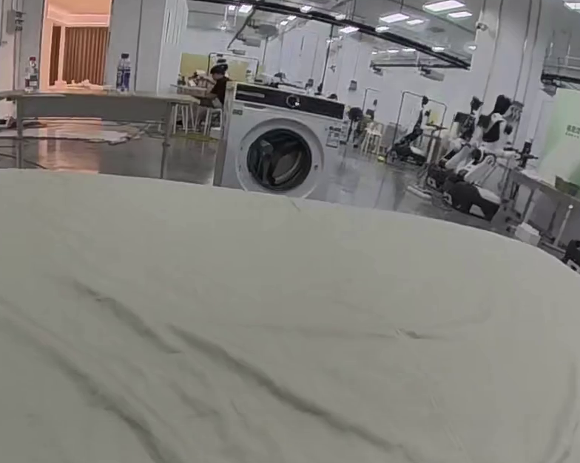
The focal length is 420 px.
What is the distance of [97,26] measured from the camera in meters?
6.100

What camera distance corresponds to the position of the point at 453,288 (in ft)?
2.407

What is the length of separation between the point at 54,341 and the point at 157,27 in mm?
6969

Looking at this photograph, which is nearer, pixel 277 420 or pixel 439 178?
pixel 277 420

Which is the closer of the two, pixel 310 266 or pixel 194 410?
pixel 194 410

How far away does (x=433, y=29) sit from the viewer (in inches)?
314.79

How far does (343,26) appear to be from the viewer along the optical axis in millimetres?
7557

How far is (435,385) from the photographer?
434mm

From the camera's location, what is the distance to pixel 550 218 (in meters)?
5.607

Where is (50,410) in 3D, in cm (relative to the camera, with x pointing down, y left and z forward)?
(13.3, 17.9, 25.9)

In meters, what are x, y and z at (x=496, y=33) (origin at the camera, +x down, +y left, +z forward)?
(-3.503, -3.643, 6.394)

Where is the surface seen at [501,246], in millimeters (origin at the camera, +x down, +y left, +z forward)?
(16, -649, 1206)

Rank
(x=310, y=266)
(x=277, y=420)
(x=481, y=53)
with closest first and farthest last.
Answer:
(x=277, y=420)
(x=310, y=266)
(x=481, y=53)

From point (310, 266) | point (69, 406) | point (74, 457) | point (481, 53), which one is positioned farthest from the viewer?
point (481, 53)

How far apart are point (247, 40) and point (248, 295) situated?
7851 mm

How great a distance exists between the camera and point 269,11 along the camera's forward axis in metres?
7.287

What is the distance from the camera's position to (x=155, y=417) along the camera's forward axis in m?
0.287

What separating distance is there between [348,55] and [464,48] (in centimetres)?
268.7

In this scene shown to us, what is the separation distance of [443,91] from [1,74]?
790.9 centimetres

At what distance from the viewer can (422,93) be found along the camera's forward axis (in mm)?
8138

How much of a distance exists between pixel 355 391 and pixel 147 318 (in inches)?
8.87

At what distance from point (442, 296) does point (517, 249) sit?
72.1cm

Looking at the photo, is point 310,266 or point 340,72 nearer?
point 310,266
